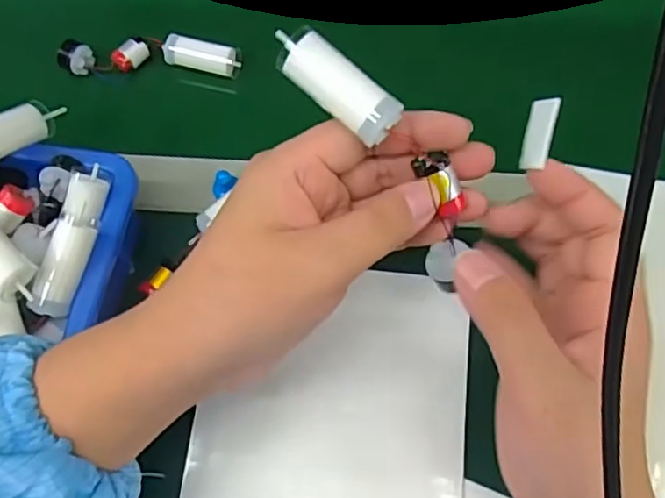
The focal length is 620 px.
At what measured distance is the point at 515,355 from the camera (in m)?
0.238

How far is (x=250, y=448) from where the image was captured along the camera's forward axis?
1.127 feet

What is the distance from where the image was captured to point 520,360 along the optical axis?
237 millimetres

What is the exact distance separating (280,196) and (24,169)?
18.6 centimetres

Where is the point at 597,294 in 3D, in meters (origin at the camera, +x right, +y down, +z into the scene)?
(0.110, 0.019, 0.257)

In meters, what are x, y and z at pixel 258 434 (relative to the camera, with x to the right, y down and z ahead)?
(-0.041, 0.104, 0.346)

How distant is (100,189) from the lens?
0.331 metres

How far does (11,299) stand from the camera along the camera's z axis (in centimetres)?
29.4

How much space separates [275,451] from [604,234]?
20.6 cm

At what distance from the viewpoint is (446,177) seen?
25.6 cm

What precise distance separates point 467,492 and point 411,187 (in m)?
0.178

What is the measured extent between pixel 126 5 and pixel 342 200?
497 millimetres

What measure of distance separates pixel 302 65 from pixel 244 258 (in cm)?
7.8

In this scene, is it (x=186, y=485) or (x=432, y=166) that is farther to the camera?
(x=186, y=485)

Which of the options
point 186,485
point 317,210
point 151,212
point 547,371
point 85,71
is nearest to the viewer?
point 547,371

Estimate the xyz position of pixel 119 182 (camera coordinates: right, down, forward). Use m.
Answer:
(-0.117, -0.036, 0.341)

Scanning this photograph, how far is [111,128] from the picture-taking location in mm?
473

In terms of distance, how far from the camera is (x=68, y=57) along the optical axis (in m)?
0.443

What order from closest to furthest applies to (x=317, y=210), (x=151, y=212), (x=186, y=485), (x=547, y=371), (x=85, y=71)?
(x=547, y=371) → (x=317, y=210) → (x=186, y=485) → (x=151, y=212) → (x=85, y=71)

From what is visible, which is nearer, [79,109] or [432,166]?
[432,166]

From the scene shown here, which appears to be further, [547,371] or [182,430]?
[182,430]

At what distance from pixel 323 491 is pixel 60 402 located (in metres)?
0.158

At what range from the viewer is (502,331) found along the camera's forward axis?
24.0cm
